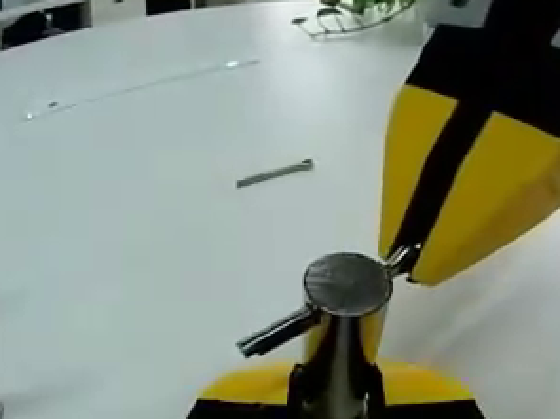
Find the depth of the cotter pin at pixel (268, 336). Reply in plain English. -> It's about 8.0 centimeters away.
What's the camera's distance to the metal pin at pixel (342, 332)? Reply in plain English. -> It's about 8.4 centimeters away.
Which of the two, pixel (342, 207) or pixel (78, 38), is further from the camera? Reply in plain English. -> Pixel (78, 38) is further.
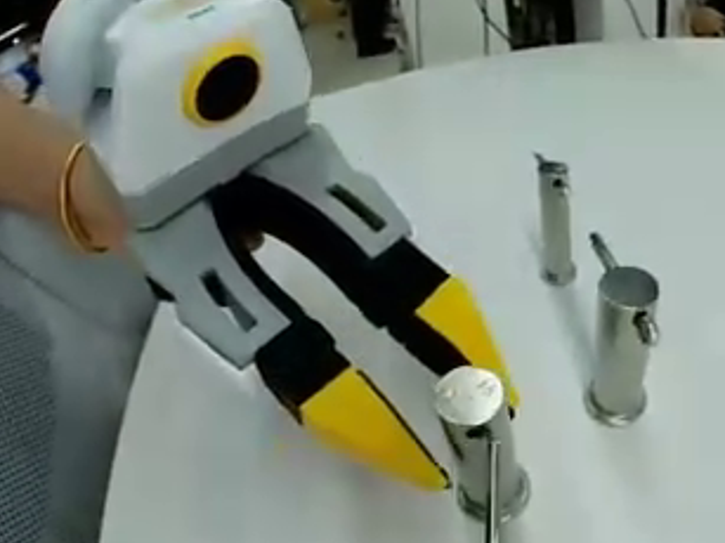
Find the depth of pixel (523, 445). Reply in plain English. -> It's about 17.5 centimeters away.
What's the camera's distance to pixel (258, 277)? Reply in plain English. -> It's about 16.3 centimeters away.
Which of the two, pixel (284, 430) or pixel (601, 409), is further from the camera? Reply in plain English. -> Pixel (284, 430) is further.
